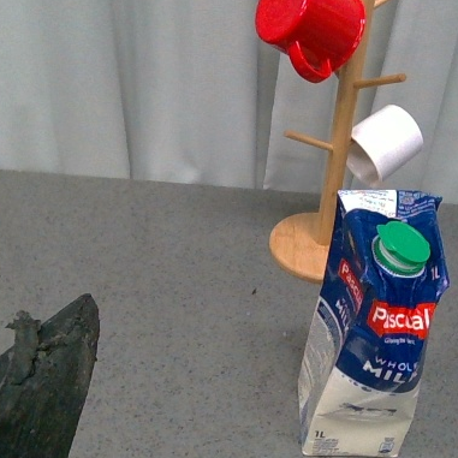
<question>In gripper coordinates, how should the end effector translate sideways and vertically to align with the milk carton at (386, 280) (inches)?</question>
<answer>You'd move 2.6 in to the right and 3.8 in down.</answer>
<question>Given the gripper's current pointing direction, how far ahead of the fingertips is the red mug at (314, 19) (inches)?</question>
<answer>13.4 in.</answer>
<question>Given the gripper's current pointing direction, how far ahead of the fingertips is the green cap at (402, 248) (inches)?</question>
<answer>5.9 in.</answer>
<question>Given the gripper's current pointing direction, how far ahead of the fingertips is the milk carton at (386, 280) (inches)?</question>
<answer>5.5 in.</answer>
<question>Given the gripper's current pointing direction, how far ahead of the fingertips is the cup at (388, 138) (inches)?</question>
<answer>16.0 in.</answer>
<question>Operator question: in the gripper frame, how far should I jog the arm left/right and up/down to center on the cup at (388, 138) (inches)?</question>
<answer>The in-plane displacement from the gripper axis to the cup at (388, 138) amounts to 5.4 in to the right and 4.2 in down.</answer>
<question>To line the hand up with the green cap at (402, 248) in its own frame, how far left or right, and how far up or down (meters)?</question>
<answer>To line the gripper up with the green cap at (402, 248) in its own frame, it should move 0.075 m to the right and 0.080 m down.</answer>
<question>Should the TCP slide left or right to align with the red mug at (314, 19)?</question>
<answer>Confirmed: right.</answer>
